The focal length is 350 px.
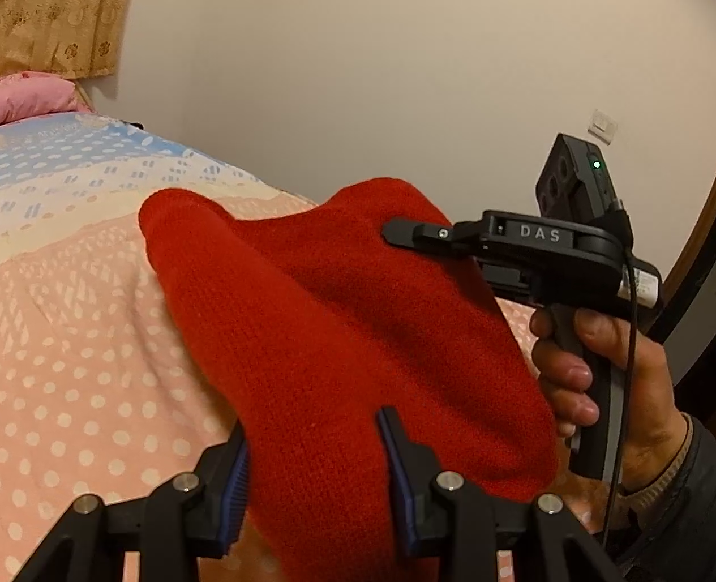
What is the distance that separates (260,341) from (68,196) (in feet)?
1.455

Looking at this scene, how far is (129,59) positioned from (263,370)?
2.079m

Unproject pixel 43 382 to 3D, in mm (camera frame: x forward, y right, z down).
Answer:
(147, -197, 53)

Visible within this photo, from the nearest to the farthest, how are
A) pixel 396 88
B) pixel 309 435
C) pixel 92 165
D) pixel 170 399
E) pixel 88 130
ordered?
1. pixel 309 435
2. pixel 170 399
3. pixel 92 165
4. pixel 88 130
5. pixel 396 88

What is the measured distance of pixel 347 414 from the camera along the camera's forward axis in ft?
0.335

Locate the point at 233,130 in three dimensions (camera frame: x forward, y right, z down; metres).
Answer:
(1.616, -0.625, -0.866)

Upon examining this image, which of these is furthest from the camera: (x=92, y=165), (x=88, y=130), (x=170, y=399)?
(x=88, y=130)

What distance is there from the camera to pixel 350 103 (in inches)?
50.85

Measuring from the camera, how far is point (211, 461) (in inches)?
3.13

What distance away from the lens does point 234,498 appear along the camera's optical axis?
0.230ft

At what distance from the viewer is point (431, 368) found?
0.177 meters

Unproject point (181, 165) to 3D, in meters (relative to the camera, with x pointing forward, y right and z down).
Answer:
(0.543, -0.308, -0.237)

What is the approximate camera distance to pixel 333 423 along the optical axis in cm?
9.8

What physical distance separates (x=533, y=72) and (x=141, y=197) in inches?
49.89

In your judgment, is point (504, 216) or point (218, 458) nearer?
point (218, 458)

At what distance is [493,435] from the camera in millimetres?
162

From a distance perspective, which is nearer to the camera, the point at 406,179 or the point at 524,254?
the point at 524,254

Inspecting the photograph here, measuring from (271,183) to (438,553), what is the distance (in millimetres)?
1728

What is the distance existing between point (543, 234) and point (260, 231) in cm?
18.0

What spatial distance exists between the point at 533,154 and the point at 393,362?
1.209 meters

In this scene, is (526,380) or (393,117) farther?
(393,117)

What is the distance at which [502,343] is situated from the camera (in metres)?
0.186

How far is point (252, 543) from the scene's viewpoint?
0.130m
